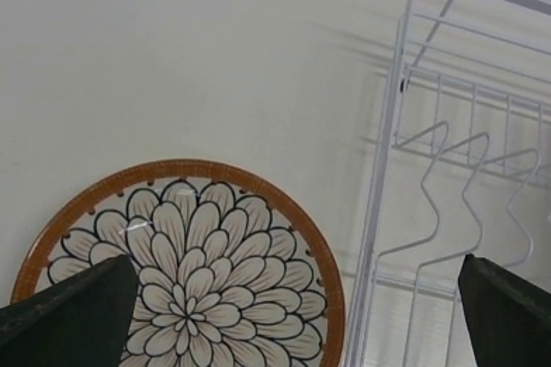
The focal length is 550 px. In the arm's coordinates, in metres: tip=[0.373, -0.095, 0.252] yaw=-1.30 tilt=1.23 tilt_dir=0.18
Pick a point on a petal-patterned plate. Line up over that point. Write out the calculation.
Petal-patterned plate: at (234, 349)
Where the gripper would land: (225, 349)
Offset right in the picture ≈ 0.005 m
Offset up in the picture ≈ 0.001 m
Picture right, in the arm's axes = (cos(yaw), sin(yaw)) = (cos(-1.30), sin(-1.30)) = (0.267, -0.964)
Picture up, in the arm's axes = (-sin(yaw), cos(yaw)) = (0.964, 0.267)
Move = offset right × picture right + offset up × picture up = 0.005 × (0.267, -0.964) + 0.001 × (0.964, 0.267) = (0.002, -0.005) m
Target = tip + move = (0.373, -0.095) + (0.002, -0.005) = (0.375, -0.100) m
Distance to move = √(0.002² + (-0.005)²) = 0.005 m
Lined up before the move (within 0.02 m)? 0.005 < 0.02, so yes
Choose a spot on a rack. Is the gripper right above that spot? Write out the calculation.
Rack: at (515, 144)
Where the gripper would land: (225, 349)
Offset right in the picture ≈ 0.238 m
Offset up in the picture ≈ 0.172 m
Picture right, in the arm's axes = (cos(yaw), sin(yaw)) = (cos(-1.30), sin(-1.30)) = (0.267, -0.964)
Picture up, in the arm's axes = (-sin(yaw), cos(yaw)) = (0.964, 0.267)
Move = offset right × picture right + offset up × picture up = 0.238 × (0.267, -0.964) + 0.172 × (0.964, 0.267) = (0.229, -0.184) m
Target = tip + move = (0.373, -0.095) + (0.229, -0.184) = (0.602, -0.279) m
Distance to move = √(0.229² + (-0.184)²) = 0.294 m
Lined up (within 0.02 m)? 0.294 ≥ 0.02, so no
